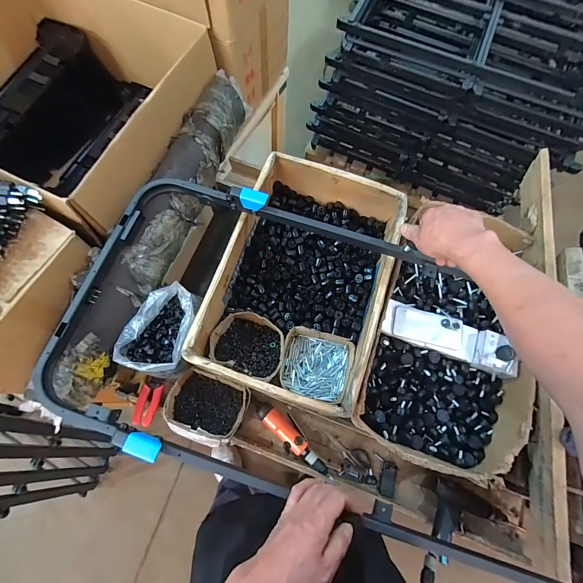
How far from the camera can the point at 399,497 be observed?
714 millimetres

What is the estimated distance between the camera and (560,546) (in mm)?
517

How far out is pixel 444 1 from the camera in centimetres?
142.9

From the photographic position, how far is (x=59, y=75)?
2.747 feet

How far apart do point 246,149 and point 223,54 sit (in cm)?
54.1

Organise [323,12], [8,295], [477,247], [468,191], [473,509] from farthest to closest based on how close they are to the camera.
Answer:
[323,12] > [468,191] > [473,509] > [8,295] > [477,247]

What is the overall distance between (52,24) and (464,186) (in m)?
1.725

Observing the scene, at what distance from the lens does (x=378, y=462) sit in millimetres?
743

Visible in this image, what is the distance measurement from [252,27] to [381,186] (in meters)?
0.546

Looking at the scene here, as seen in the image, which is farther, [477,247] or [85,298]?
[85,298]

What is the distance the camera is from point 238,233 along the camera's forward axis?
682 millimetres

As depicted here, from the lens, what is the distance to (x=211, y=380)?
29.34 inches

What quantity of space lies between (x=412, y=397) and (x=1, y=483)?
1.020 metres

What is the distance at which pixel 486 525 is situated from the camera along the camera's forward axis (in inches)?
27.70

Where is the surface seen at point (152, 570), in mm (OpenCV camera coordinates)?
(-527, 1058, 1164)

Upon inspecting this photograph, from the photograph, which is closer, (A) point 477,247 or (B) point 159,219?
(A) point 477,247

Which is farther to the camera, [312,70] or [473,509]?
[312,70]

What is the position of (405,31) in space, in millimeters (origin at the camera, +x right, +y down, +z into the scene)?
(554, -1263, 1526)

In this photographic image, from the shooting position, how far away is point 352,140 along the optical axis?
1684 millimetres

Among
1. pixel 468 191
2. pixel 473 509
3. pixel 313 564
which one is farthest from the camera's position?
pixel 468 191

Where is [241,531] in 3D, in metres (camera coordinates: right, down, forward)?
(-0.128, 0.617, 0.790)

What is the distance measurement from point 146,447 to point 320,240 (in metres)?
0.584

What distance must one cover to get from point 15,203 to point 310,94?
1958 mm
